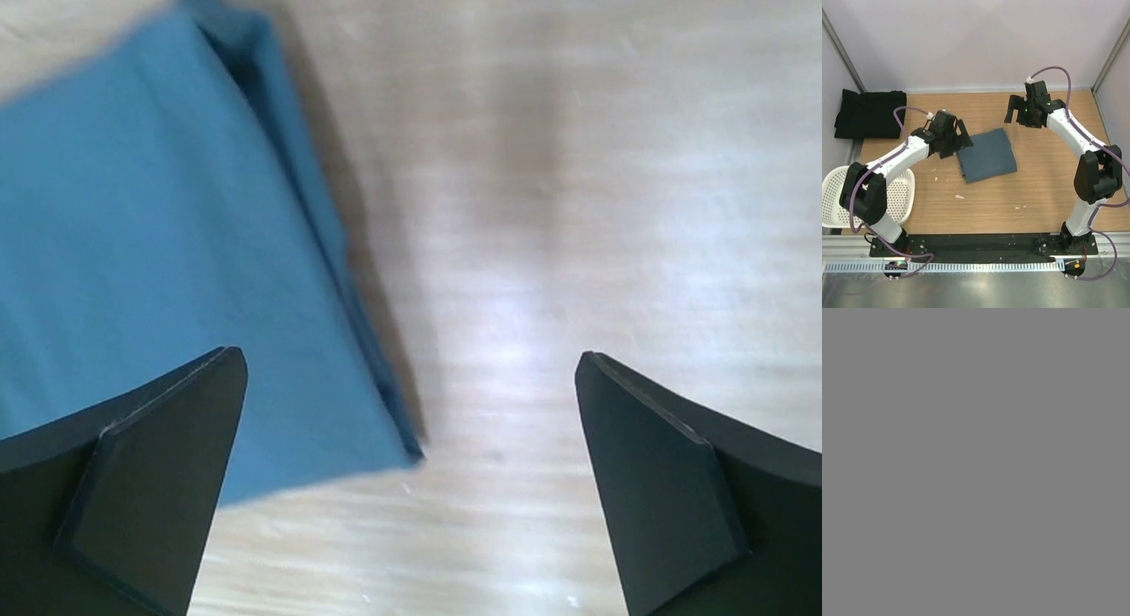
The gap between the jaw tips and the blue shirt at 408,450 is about 12.5 cm.
